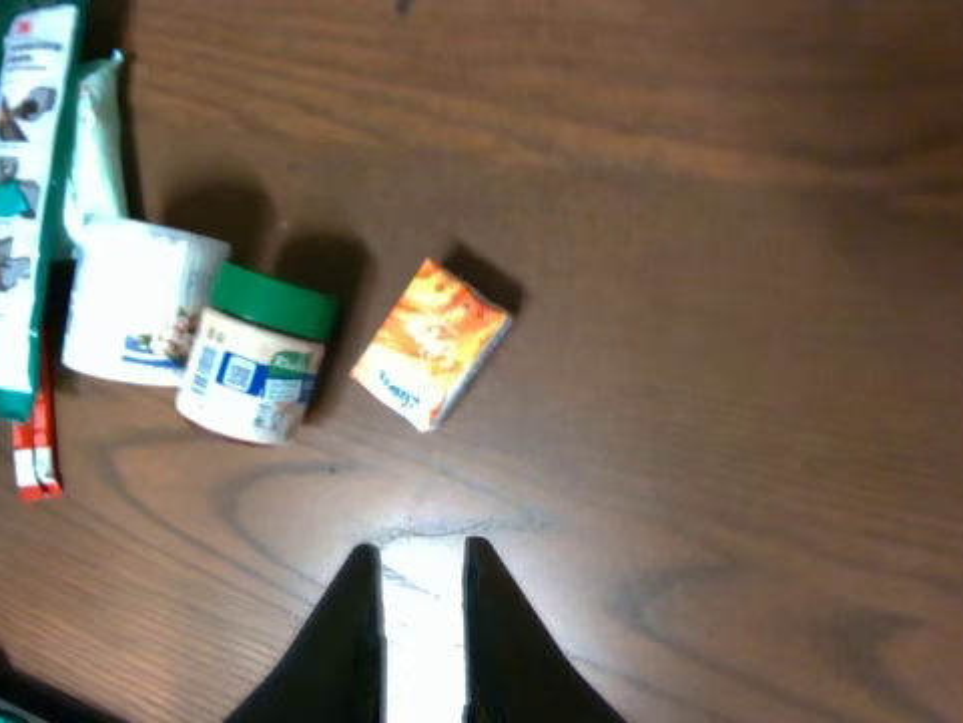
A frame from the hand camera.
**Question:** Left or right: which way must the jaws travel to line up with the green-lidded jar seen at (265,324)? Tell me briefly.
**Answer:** For the green-lidded jar seen at (265,324), it's left.

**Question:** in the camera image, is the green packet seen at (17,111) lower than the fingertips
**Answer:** No.

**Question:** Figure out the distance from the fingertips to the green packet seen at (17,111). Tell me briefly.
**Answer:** 441mm.

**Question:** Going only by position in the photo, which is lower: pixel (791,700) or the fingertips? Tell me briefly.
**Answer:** Pixel (791,700) is lower in the photo.

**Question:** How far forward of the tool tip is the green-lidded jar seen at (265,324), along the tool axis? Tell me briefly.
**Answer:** About 223mm, forward only.

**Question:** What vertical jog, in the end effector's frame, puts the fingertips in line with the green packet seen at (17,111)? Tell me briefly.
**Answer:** Move the gripper 44mm up.

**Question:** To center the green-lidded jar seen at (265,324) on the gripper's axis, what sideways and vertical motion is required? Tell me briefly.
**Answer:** It's 71mm to the left and 45mm down.

